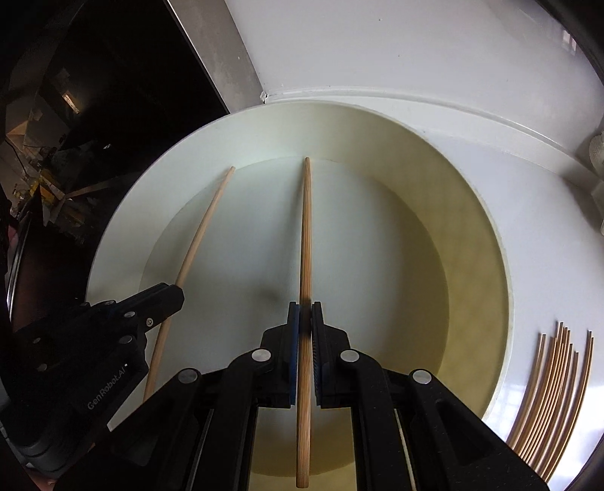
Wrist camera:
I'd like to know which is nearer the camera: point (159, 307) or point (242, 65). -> point (159, 307)
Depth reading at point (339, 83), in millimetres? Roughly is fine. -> 205 millimetres
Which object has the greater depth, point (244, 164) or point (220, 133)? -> point (244, 164)
